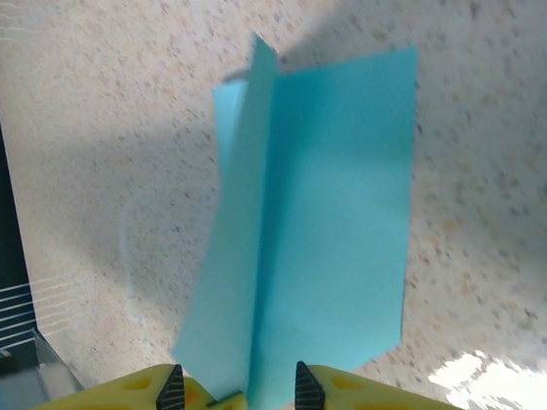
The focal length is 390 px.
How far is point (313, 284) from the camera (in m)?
0.17
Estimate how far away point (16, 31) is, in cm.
45.4
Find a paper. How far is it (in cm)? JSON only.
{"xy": [327, 275], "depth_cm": 16.1}
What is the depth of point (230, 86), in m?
0.18
